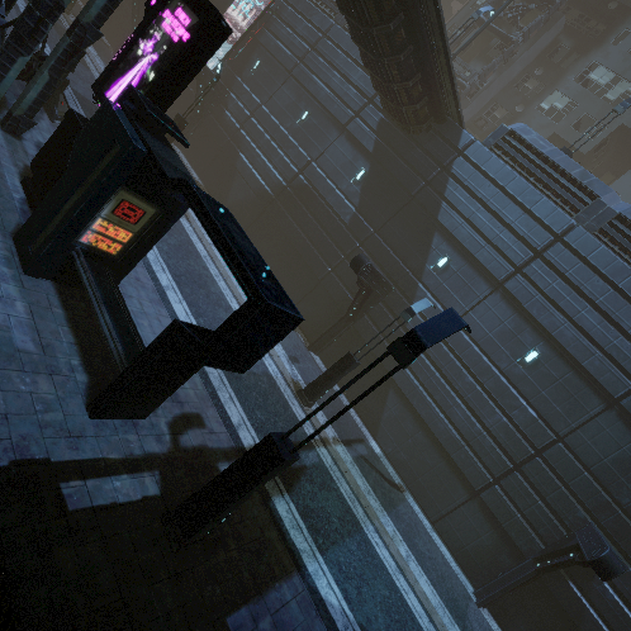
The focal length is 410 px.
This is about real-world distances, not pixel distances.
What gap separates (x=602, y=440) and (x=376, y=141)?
16.7 metres

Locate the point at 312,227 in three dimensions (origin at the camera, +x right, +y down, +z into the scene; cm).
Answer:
(-12, -456, 2172)

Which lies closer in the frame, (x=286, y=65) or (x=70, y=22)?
(x=286, y=65)

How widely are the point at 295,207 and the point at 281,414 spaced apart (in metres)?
13.5

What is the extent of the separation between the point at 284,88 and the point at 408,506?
78.4 feet

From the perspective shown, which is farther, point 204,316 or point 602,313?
point 602,313

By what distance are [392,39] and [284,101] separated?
10590 mm

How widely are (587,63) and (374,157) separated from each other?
23.1 meters

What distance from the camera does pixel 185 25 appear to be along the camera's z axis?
9.00 metres

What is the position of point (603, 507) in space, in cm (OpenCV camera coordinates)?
(999, 665, 1332)

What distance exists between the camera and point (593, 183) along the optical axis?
16782mm

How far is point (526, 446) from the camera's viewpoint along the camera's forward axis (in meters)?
14.8

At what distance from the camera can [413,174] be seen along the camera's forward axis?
64.8ft

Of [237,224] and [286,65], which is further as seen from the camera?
[286,65]

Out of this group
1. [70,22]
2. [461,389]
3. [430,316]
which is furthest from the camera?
[70,22]

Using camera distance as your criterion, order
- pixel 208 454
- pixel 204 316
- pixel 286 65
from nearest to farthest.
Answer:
pixel 208 454, pixel 204 316, pixel 286 65

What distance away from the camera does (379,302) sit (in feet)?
61.7

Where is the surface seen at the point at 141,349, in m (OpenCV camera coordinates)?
(-3.37, 0.68, 7.94)

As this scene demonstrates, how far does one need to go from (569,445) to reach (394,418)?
665 cm

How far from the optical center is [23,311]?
24.5 ft

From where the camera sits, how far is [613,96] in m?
30.0

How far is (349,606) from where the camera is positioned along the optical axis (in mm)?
8439

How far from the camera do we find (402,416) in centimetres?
1741
